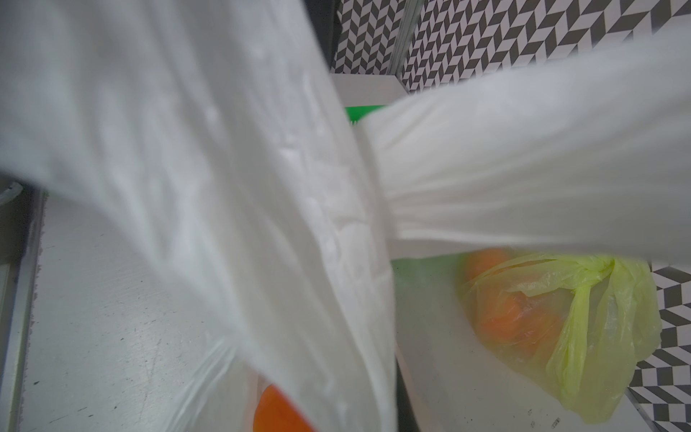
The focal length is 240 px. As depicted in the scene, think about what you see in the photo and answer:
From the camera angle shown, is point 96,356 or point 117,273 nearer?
point 96,356

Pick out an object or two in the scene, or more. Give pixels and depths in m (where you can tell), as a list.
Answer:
- yellow-green bag (597, 328): 0.249 m
- orange (276, 411)
- loose knot (373, 179)

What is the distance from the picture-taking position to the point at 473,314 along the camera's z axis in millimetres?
381

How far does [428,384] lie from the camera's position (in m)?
0.333

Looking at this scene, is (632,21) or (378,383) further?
(632,21)

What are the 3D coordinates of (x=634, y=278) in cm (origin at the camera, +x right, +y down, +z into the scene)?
(29.7, 5.3, 26.3)

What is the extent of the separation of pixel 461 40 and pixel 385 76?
0.260 metres

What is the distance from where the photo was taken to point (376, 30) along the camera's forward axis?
0.641 meters

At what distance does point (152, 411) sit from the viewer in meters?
0.248

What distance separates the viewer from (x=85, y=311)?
275 mm

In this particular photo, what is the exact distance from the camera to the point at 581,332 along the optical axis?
9.96 inches

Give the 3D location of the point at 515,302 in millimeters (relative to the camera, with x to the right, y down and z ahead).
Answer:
(200, 93, 318)

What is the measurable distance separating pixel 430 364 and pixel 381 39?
73.9 centimetres

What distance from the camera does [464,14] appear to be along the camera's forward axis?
1.756 feet

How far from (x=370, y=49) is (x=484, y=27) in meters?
0.296

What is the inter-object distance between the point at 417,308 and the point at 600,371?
8.32 inches

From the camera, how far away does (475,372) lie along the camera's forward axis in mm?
359
